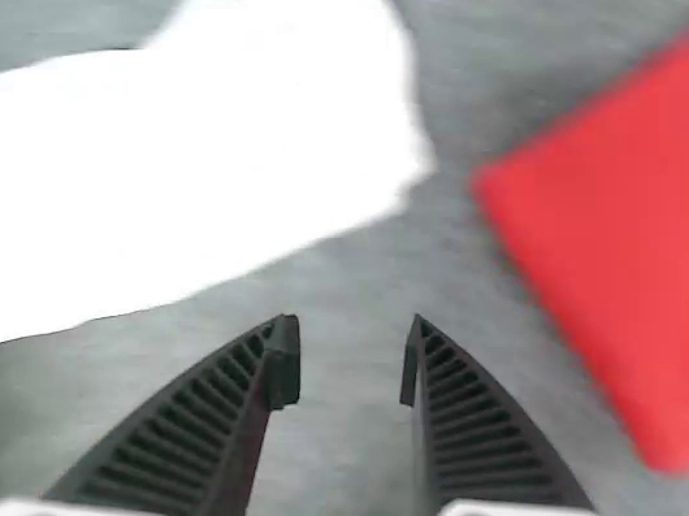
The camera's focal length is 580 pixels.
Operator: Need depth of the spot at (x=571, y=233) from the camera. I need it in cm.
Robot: It's roughly 25.4 cm from the lens.
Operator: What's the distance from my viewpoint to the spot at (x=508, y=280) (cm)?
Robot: It's 28.0 cm away.
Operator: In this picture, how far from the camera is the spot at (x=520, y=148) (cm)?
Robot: The spot at (x=520, y=148) sits about 27.9 cm away.
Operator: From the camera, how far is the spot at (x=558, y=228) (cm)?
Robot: Depth: 25.5 cm.
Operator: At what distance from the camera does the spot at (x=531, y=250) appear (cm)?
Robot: About 25.9 cm from the camera.
